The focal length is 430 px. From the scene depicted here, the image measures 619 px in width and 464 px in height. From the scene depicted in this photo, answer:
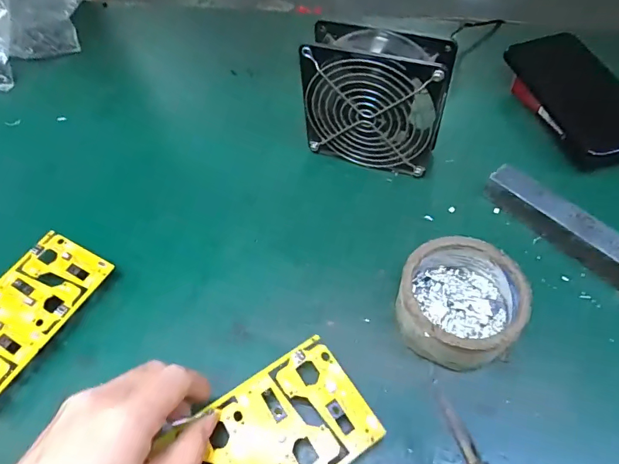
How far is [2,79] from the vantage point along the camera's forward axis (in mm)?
529

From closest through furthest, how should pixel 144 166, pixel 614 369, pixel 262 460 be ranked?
pixel 262 460
pixel 614 369
pixel 144 166

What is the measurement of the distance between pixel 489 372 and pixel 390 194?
0.173m

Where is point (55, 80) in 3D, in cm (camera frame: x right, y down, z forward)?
(-31.6, -18.8, 53.4)

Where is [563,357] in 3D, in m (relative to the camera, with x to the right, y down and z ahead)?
(0.181, 0.090, 0.306)

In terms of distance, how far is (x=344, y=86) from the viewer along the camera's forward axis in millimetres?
357

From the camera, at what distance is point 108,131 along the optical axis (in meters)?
0.501

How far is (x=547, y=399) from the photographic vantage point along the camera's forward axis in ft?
0.955

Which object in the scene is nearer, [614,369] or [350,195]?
[614,369]

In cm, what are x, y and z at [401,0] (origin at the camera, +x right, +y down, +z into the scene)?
(44.0, -110.6, 204.6)

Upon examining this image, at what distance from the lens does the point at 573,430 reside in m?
0.280

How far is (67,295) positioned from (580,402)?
0.385 m

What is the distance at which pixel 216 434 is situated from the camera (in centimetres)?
27.8

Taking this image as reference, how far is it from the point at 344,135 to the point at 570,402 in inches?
10.74

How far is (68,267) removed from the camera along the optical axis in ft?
1.171

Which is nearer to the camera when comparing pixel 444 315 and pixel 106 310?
pixel 444 315

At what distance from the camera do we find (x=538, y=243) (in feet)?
1.179

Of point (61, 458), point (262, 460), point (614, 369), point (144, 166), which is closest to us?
point (61, 458)

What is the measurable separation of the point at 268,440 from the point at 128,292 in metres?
0.174

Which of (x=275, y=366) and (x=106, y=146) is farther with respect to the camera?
(x=106, y=146)

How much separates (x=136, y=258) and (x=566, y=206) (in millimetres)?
368

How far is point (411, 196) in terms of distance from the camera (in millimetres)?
398

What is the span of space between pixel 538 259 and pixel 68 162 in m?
0.481
